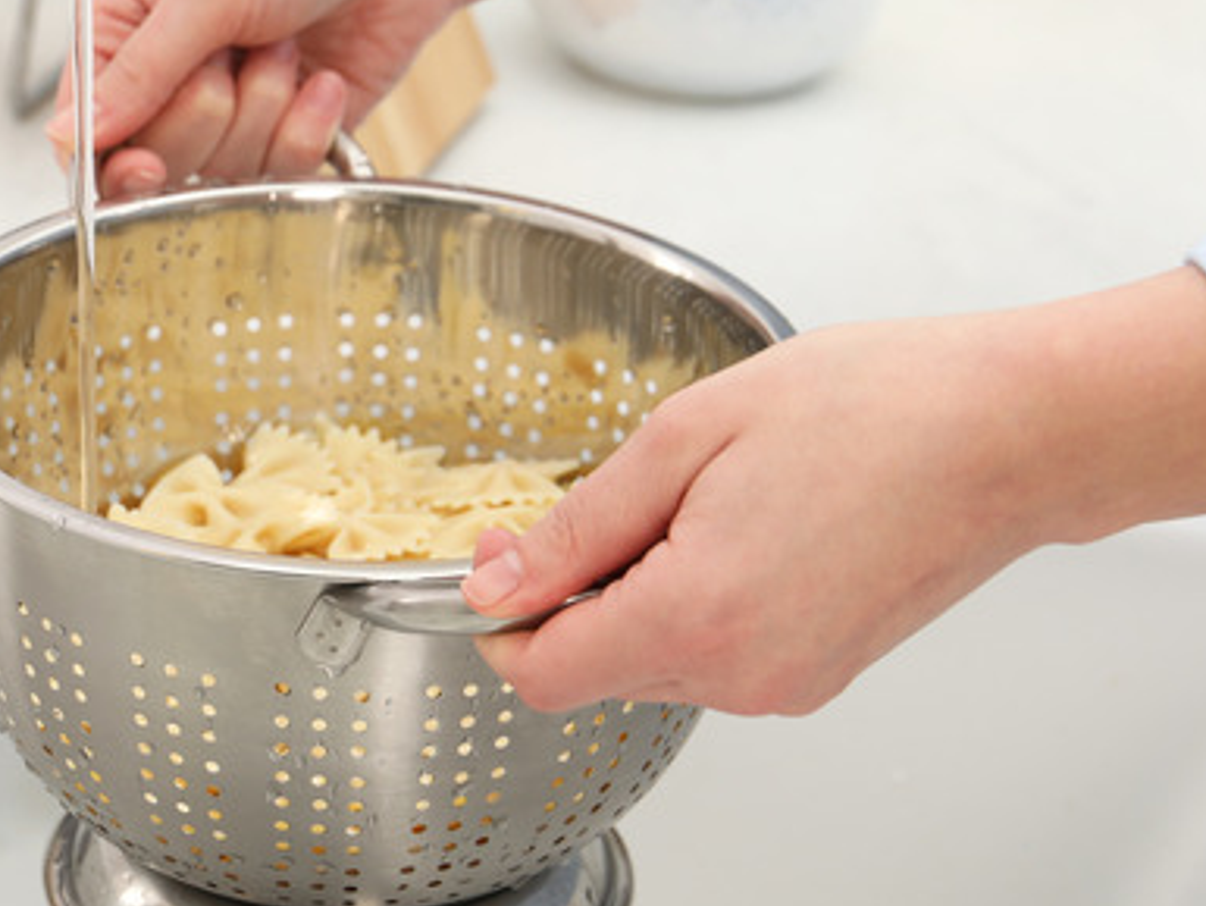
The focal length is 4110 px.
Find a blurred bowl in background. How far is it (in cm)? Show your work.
Position in the image: (703, 20)
Opposite edges: (534, 10), (866, 26)
Apparent size = √((866 - 534)² + (26 - 10)²) = 332 px
Actual size ≈ 12.2 cm
Distance = focal length · actual size / apparent size = 4110 · 12.2 / 332 = 151.0 cm
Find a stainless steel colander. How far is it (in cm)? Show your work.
Position in the image: (264, 644)
Opposite edges: (233, 895), (352, 180)
Apparent size = √((352 - 233)² + (895 - 180)²) = 725 px
Actual size ≈ 18.0 cm
Distance = focal length · actual size / apparent size = 4110 · 18.0 / 725 = 102.0 cm
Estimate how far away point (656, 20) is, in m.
1.505
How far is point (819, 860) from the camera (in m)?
1.226
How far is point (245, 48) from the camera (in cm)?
119.5
